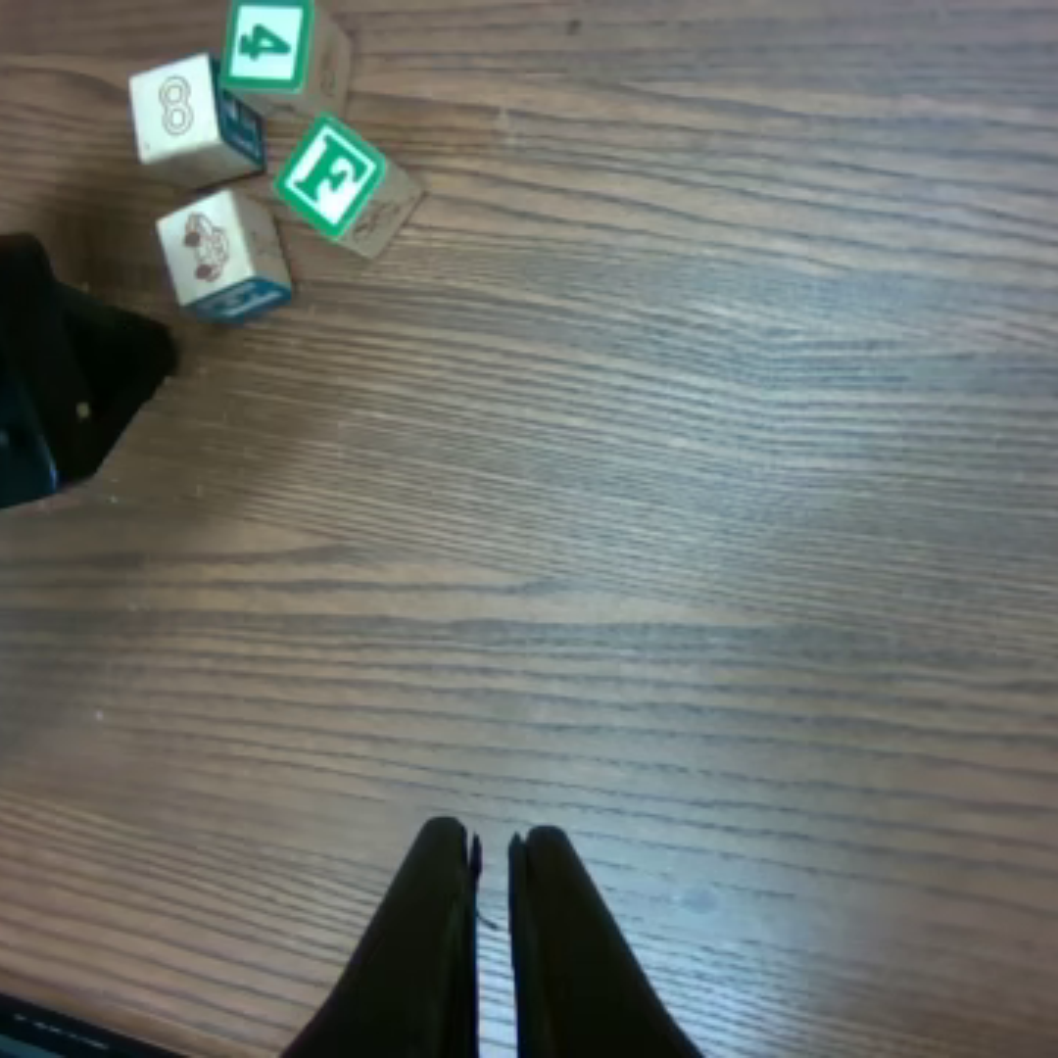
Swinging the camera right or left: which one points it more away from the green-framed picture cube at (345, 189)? right
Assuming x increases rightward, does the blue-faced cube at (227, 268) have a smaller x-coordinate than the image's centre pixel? yes
